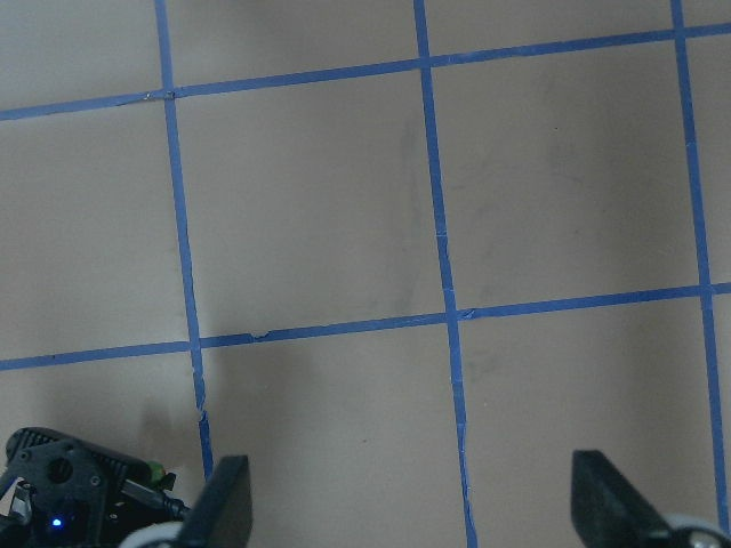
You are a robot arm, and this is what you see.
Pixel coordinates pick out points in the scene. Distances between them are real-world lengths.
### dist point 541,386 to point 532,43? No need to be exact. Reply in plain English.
Just about 32cm.

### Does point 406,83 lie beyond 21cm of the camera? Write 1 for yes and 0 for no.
1

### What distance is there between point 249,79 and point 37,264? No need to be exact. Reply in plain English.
About 27cm.

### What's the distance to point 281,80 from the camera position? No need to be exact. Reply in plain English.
The depth is 49cm.

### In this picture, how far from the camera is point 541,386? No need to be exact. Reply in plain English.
49cm.

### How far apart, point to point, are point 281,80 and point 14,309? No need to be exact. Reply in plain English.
Around 34cm.

